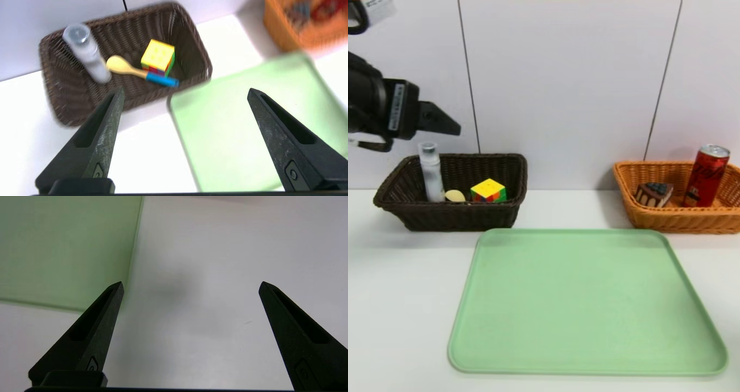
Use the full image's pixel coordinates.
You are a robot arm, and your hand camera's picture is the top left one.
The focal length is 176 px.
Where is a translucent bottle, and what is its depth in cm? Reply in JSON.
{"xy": [87, 59], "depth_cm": 31.0}
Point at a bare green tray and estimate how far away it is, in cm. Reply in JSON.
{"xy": [245, 122], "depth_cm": 39.6}
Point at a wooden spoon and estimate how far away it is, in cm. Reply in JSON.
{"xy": [122, 66], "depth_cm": 42.2}
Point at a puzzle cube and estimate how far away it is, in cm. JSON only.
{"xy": [158, 57], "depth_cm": 37.0}
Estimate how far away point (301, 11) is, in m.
0.447
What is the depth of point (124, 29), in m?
0.384
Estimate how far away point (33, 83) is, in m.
0.426
